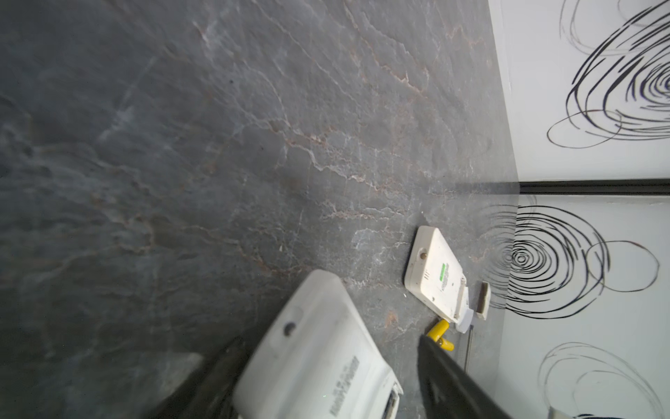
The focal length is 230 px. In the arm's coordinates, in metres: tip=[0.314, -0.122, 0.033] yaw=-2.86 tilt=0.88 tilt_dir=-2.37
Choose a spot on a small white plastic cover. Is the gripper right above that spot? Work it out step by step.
Small white plastic cover: at (317, 373)
Going straight down, the gripper lands at: (319, 342)
Gap right in the picture ≈ -0.002 m
Gap up in the picture ≈ -0.011 m
Picture right, in the arm's axes = (cos(yaw), sin(yaw)) = (cos(-2.86), sin(-2.86)) = (-0.961, -0.278)
Picture up, in the arm's axes = (-sin(yaw), cos(yaw)) = (0.278, -0.961)
Move = gap right · picture right + gap up · picture up = -0.002 · (-0.961, -0.278) + (-0.011) · (0.278, -0.961) = (-0.001, 0.011) m
New position = tip + move = (0.314, -0.122) + (-0.001, 0.011) = (0.313, -0.111) m
Distance to move = √((-0.001)² + 0.011²) = 0.011 m
Lined up (within 0.02 m)? 0.011 < 0.02, so yes
